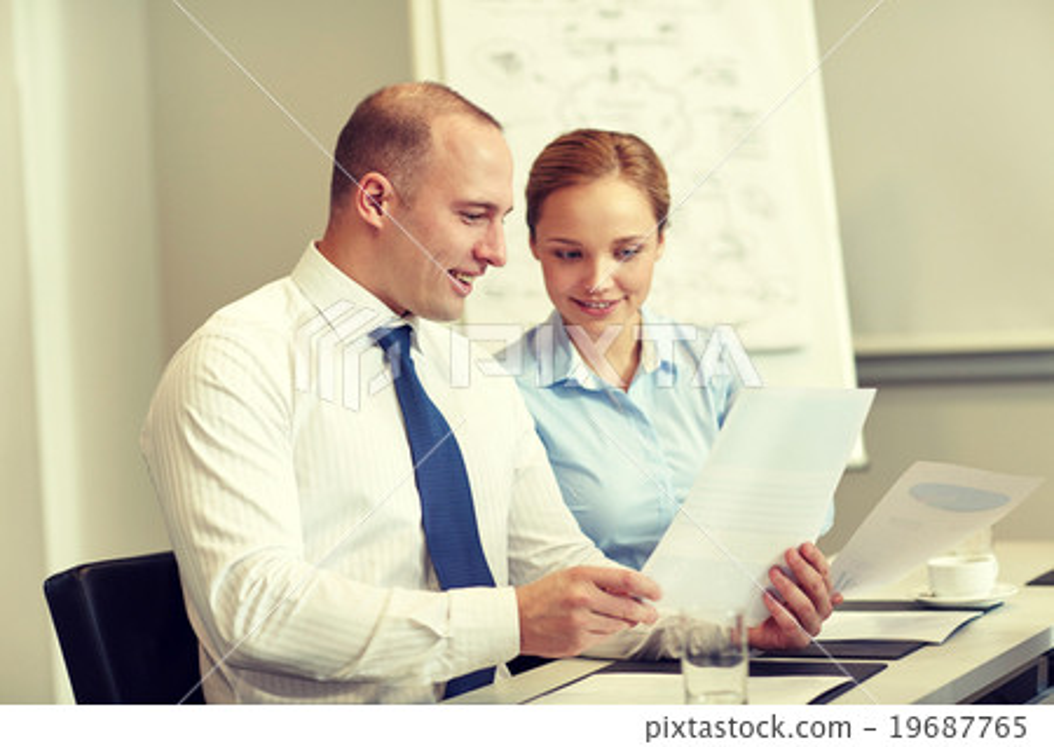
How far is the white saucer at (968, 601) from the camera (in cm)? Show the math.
Edge pixels: (916, 600), (1018, 590)
Physical size ≈ 10.0 cm
Size in pixels = √((1018 − 916)² + (600 − 590)²) = 102 px
Focal length ≈ 2370 px
Depth = focal length × physical size ÷ size in pixels = 2370 × 10.0 ÷ 102 = 232.4 cm
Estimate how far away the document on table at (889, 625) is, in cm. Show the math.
Edge pixels: (816, 640), (982, 614)
Physical size ≈ 15.9 cm
Size in pixels = √((982 − 816)² + (640 − 614)²) = 168 px
Depth = focal length × physical size ÷ size in pixels = 2370 × 15.9 ÷ 168 = 224.3 cm
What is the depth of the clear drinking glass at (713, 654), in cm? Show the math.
Edge pixels: (736, 614), (735, 704)
Physical size ≈ 7.3 cm
Size in pixels = √((736 − 735)² + (704 − 614)²) = 90 px
Depth = focal length × physical size ÷ size in pixels = 2370 × 7.3 ÷ 90 = 192.2 cm
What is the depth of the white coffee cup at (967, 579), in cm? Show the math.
Edge pixels: (927, 577), (998, 574)
Physical size ≈ 7.1 cm
Size in pixels = √((998 − 927)² + (577 − 574)²) = 71 px
Depth = focal length × physical size ÷ size in pixels = 2370 × 7.1 ÷ 71 = 237.0 cm
